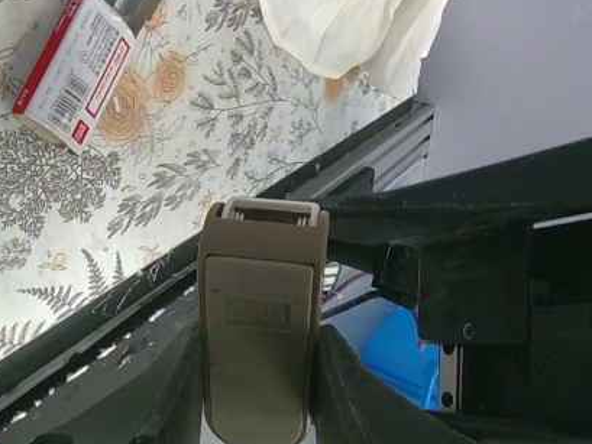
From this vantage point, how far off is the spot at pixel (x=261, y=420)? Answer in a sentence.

It's roughly 13.8cm from the lens.

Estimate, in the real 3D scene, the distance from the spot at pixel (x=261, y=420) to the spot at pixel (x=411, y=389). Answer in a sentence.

It's about 70.3cm.

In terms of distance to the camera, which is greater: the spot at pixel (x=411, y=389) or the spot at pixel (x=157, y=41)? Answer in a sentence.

My answer is the spot at pixel (x=411, y=389).

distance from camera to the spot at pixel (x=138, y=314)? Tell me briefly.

37.8cm from the camera.

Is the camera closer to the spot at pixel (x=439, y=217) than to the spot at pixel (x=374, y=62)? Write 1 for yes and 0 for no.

1

